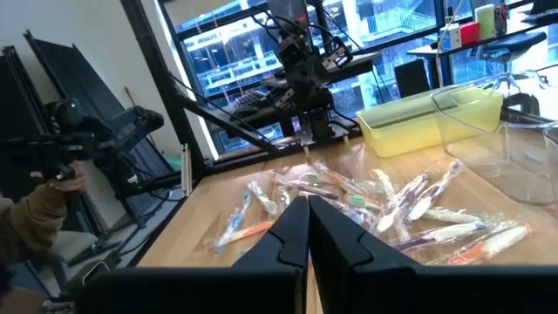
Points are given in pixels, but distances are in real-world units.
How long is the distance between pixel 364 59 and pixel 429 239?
3.428ft

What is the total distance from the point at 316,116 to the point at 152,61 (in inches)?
17.27

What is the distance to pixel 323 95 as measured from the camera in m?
0.71

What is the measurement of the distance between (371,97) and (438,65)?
4.239ft

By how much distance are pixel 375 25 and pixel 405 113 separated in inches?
135.58

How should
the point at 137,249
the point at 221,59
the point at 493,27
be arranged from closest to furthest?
1. the point at 137,249
2. the point at 493,27
3. the point at 221,59

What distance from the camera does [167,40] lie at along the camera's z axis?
3.55m

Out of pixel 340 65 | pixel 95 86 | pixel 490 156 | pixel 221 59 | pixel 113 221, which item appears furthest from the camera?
pixel 221 59

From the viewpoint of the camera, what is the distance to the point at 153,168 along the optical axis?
3.06 metres

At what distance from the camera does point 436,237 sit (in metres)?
0.31

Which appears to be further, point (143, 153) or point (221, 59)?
point (221, 59)

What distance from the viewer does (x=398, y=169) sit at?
20.20 inches

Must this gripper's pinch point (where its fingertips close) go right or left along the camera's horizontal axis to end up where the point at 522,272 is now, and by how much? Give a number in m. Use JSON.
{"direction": "right", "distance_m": 0.019}

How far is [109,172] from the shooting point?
0.81 meters

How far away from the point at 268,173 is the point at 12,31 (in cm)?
260.3

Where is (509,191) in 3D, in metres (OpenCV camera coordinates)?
(0.296, 0.046, 0.369)

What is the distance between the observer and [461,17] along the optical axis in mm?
3359

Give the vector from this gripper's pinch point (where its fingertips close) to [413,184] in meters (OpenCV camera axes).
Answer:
(0.183, 0.024, 0.316)

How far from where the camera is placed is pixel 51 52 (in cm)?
212.7

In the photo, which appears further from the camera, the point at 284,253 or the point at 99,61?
the point at 99,61

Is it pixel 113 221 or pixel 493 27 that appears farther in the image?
pixel 113 221

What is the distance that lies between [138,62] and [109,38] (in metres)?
0.34

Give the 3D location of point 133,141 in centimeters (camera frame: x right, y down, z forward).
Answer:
(-48.5, -4.7, 89.9)

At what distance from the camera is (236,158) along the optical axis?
83.6 centimetres

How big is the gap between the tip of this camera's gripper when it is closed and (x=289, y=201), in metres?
0.41

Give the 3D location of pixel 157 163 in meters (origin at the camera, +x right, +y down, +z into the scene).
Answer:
(-1.445, 0.080, 3.177)

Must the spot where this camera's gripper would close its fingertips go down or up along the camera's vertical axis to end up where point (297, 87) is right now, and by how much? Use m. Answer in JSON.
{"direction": "up", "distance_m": 0.152}
